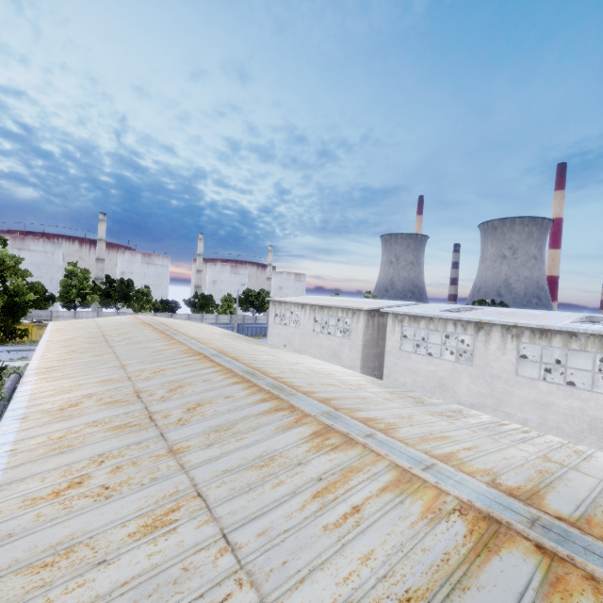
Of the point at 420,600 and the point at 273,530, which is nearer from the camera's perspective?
the point at 420,600

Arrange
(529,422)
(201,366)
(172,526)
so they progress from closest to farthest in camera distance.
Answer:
(172,526), (201,366), (529,422)

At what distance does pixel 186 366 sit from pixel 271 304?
28.2 meters

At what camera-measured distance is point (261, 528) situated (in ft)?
13.9

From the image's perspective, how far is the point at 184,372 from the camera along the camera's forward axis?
11.1 metres

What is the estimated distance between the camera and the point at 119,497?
192 inches

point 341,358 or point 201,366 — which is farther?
point 341,358

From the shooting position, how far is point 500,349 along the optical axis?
61.5 feet

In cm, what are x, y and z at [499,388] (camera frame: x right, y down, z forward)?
(1229, 540, 1869)

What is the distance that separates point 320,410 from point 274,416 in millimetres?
1238

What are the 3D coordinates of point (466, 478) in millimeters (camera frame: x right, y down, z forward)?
(2877, 3074, 5246)

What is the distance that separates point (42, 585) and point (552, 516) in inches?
266

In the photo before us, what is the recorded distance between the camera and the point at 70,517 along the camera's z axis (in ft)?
14.7

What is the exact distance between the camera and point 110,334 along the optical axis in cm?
1888

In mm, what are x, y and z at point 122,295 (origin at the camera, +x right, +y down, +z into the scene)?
(-30770, -1050, 51688)

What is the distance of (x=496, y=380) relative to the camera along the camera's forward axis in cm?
1888

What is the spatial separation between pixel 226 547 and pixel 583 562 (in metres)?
4.39

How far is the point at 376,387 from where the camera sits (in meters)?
12.2

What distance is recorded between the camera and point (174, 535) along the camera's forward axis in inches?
163

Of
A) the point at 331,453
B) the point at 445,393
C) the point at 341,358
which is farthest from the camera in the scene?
the point at 341,358

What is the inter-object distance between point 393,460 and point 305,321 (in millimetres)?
28598

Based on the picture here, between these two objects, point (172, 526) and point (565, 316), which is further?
point (565, 316)

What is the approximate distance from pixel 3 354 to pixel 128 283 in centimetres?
2382
